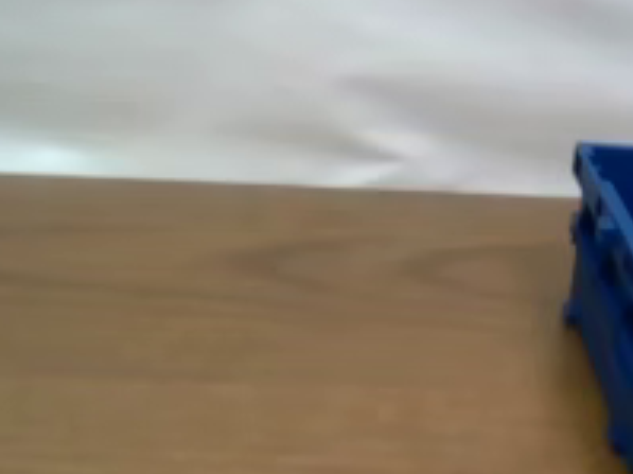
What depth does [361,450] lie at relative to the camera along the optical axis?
1.320ft

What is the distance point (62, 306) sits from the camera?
1.636 feet

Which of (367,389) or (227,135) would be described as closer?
(367,389)

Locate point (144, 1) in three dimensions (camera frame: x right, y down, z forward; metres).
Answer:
(-0.089, -0.125, 0.591)

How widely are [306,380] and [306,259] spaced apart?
11.5 centimetres

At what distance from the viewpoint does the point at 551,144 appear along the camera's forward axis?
1.989ft

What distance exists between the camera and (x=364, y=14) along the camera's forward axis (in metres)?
0.584

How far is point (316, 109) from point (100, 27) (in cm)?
12.4

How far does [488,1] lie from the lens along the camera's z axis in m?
0.573

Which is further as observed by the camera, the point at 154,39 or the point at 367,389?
the point at 154,39

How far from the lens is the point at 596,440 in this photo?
0.407 meters

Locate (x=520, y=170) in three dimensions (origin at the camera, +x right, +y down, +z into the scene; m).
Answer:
(0.123, -0.040, 0.616)

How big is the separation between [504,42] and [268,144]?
148 millimetres

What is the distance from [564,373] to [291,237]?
181mm

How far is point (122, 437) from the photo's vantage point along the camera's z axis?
0.409 meters

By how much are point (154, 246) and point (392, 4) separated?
0.603 ft

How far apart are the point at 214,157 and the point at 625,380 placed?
12.31 inches

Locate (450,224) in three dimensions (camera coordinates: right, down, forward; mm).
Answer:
(78, -7, 591)

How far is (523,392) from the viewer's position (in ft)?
1.438

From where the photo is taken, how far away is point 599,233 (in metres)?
0.421
